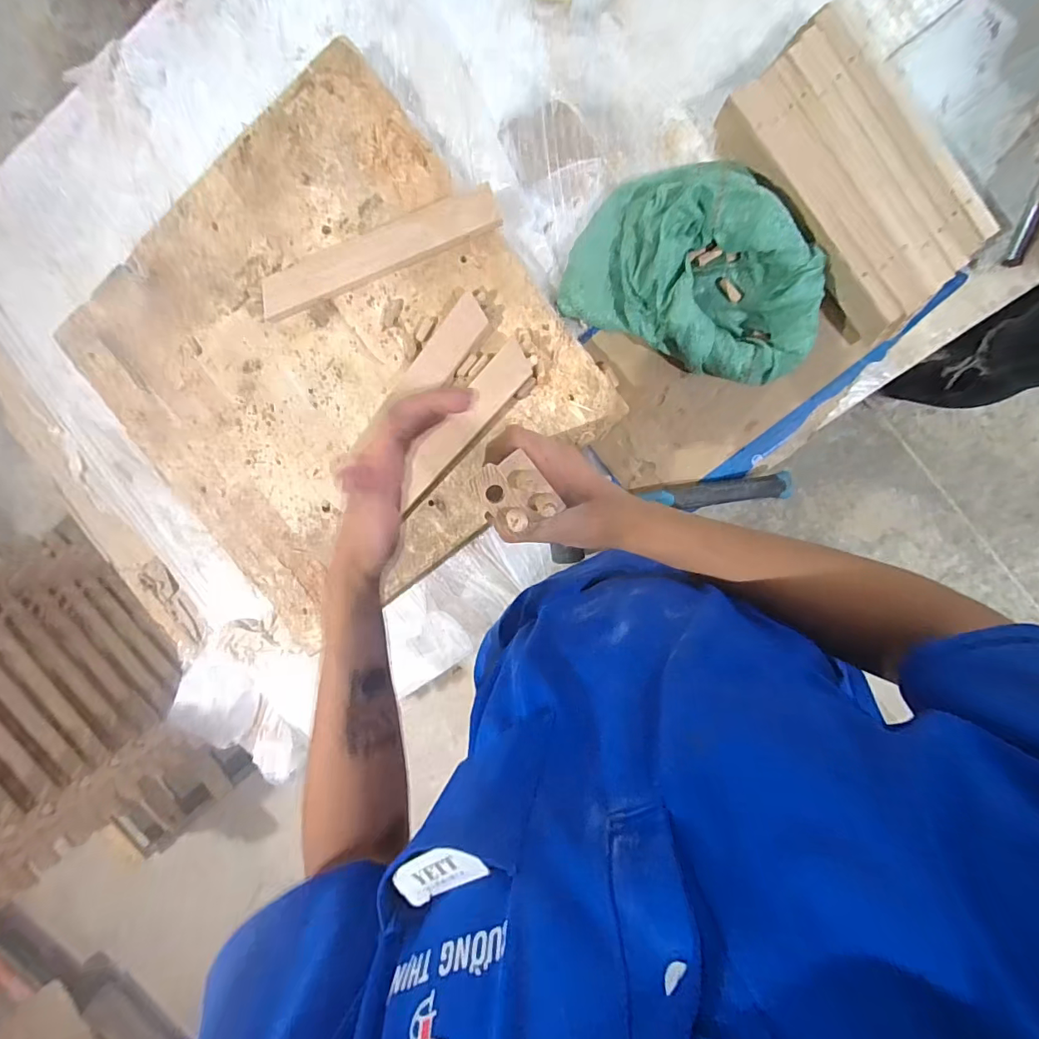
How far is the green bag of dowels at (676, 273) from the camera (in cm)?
60.7
